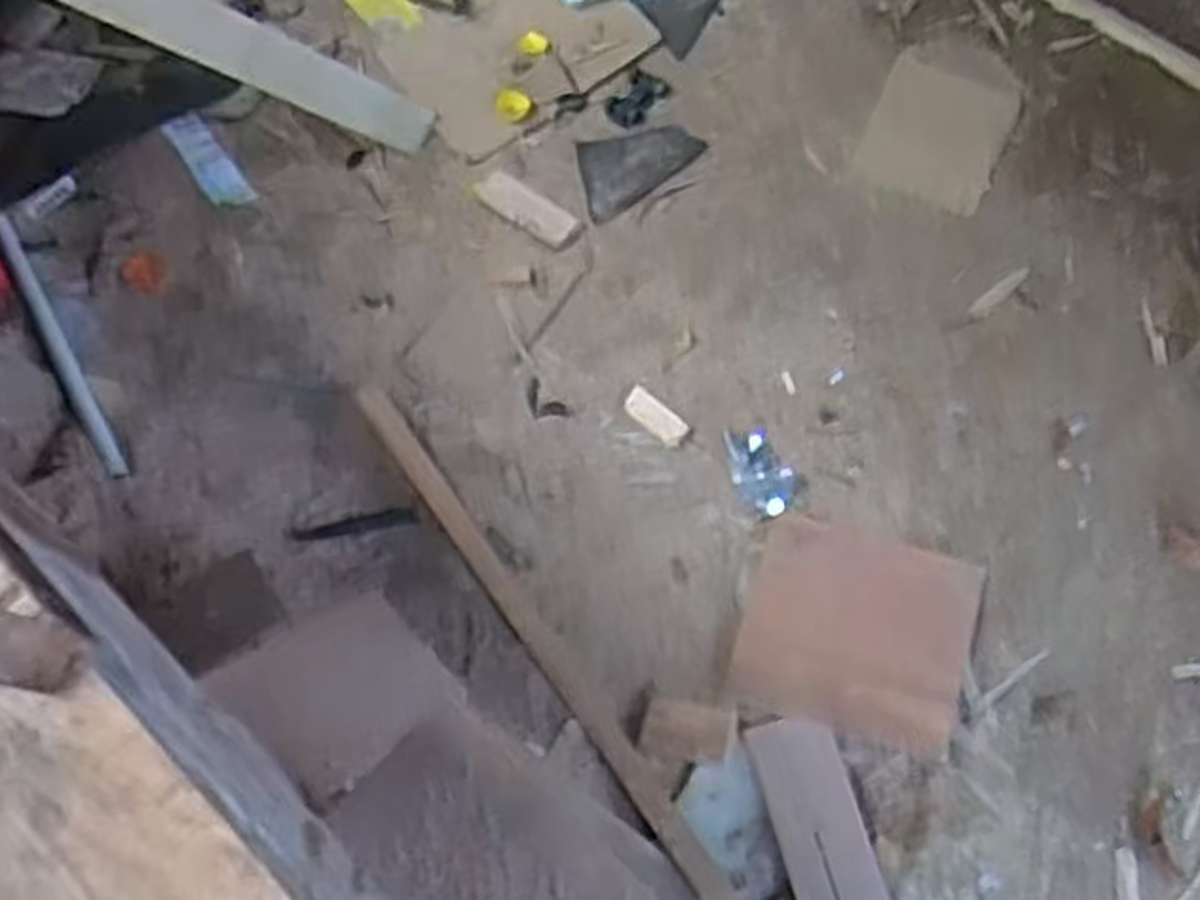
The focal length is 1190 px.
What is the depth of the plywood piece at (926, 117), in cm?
160.3
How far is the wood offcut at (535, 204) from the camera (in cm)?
154.9
